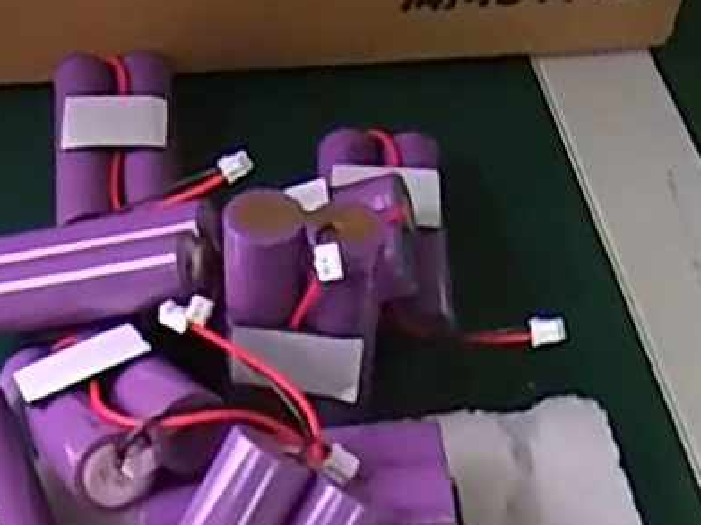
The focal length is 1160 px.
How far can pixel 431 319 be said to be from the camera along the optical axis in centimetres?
30.9

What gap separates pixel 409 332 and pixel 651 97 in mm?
139

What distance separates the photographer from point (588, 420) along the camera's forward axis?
293 millimetres

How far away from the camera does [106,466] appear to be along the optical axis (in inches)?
9.47

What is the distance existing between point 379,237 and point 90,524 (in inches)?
3.60

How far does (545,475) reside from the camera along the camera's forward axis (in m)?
0.285

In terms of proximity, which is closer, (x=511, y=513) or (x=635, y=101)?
(x=511, y=513)

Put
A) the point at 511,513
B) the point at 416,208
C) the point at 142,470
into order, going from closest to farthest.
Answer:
the point at 142,470
the point at 511,513
the point at 416,208

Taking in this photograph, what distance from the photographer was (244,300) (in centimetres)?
27.0

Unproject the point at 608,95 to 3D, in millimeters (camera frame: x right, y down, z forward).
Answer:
(86, -55, 389)

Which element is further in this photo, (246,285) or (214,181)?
(214,181)

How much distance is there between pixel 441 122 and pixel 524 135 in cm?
2.7

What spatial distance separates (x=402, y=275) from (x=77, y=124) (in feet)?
0.387

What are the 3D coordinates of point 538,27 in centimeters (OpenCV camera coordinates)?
(6.1, -7.7, 38.2)

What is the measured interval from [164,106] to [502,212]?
106 millimetres

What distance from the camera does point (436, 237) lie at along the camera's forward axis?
0.324 m

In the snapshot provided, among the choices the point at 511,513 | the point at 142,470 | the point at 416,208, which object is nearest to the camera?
the point at 142,470

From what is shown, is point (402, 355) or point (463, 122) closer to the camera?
point (402, 355)

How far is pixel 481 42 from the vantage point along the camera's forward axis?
0.383 meters

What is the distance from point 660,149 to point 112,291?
0.612 feet

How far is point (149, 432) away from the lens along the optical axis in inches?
9.43

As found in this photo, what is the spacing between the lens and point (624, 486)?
28.3 cm

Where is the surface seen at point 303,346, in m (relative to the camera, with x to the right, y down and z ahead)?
(-0.011, 0.019, 0.268)
